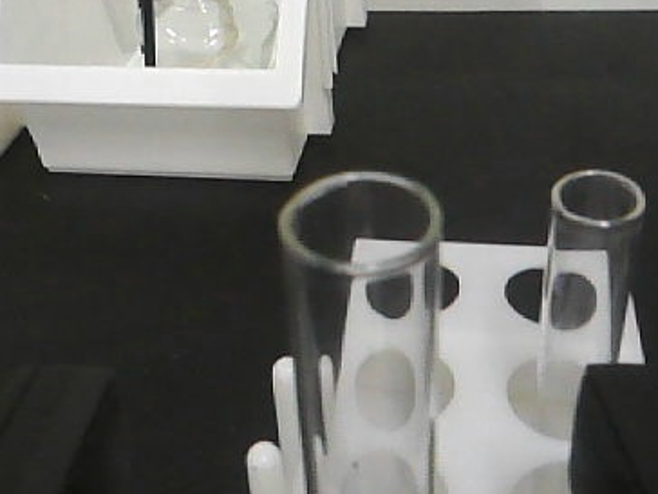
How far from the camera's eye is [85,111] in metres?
0.42

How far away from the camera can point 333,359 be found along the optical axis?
0.10 m

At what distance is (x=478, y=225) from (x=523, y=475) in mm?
233

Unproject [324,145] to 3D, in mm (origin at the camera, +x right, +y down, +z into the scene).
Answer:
(-2, -52, 459)

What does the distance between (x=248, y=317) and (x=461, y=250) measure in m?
0.15

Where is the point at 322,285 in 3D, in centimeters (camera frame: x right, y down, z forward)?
(-0.1, 0.4, 9.4)

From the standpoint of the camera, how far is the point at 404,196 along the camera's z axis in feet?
0.34

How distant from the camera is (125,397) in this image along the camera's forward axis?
0.33 metres

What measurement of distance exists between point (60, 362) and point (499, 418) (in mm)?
212

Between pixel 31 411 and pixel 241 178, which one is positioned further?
pixel 241 178

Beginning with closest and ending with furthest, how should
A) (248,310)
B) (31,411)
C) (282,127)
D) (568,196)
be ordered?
(31,411)
(568,196)
(248,310)
(282,127)

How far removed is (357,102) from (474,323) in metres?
0.31

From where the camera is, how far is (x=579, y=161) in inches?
17.07

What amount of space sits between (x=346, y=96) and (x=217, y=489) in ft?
0.88

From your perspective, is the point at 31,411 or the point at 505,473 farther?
the point at 505,473

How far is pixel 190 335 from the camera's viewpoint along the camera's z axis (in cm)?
35.2

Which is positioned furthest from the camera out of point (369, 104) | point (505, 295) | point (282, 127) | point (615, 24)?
point (615, 24)

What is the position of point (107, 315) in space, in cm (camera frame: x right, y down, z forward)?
(-8.9, 2.7, 36.5)

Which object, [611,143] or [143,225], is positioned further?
[611,143]

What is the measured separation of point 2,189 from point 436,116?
22.5 centimetres

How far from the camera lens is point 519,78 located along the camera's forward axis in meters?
0.51

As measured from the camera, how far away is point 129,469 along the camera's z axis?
11.91 inches

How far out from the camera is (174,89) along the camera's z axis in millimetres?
392
